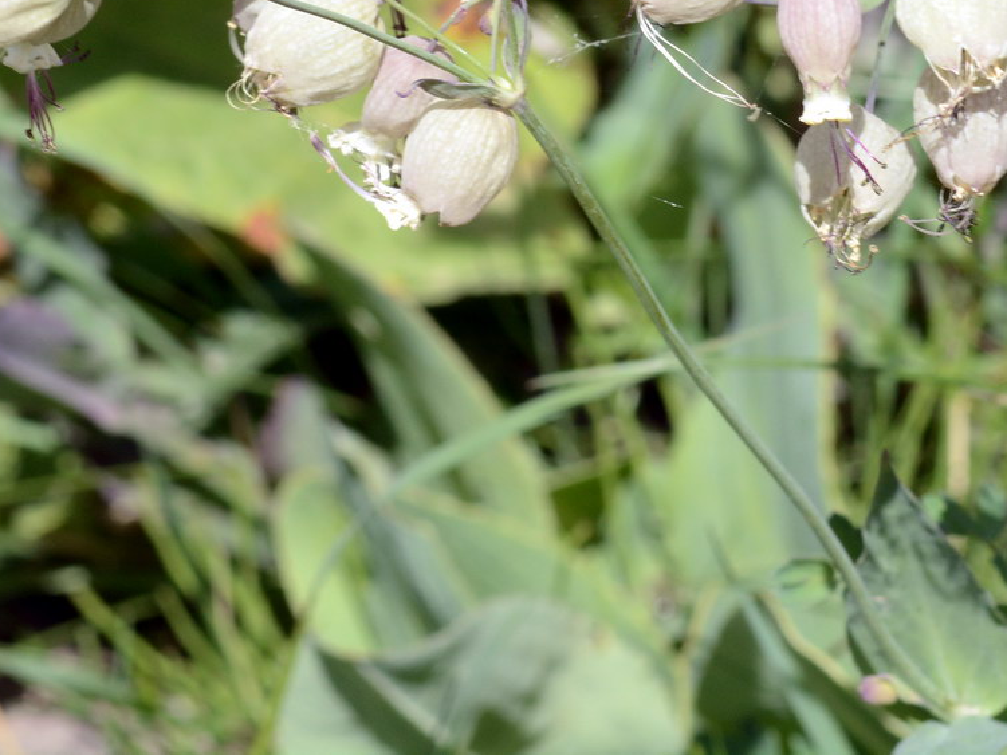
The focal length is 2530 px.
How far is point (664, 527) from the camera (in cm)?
42.9
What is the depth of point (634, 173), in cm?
45.8
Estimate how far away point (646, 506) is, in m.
0.432
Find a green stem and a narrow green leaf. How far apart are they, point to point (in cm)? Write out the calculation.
Green stem: pixel (730, 409), depth ~ 25.8 cm
Narrow green leaf: pixel (933, 604), depth ~ 29.8 cm
Offset across the image ~ 3.8 cm
Depth offset = 29.8 - 25.8 = 4.0 cm
Straight-line distance = sqrt(offset across the image**2 + depth offset**2) = sqrt(3.8**2 + 4.0**2) = 5.5 cm
